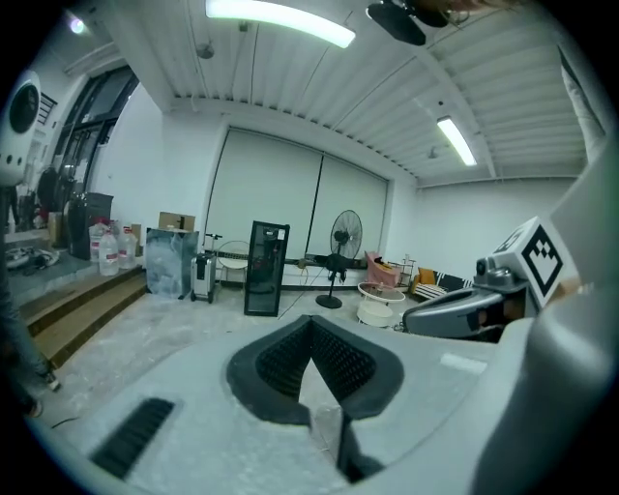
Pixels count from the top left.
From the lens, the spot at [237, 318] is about 4.7ft away.
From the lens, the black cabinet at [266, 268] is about 5.0ft away.
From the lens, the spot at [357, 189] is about 10.0ft away.
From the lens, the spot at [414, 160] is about 8.4ft away.
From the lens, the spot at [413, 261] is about 10.6ft away.
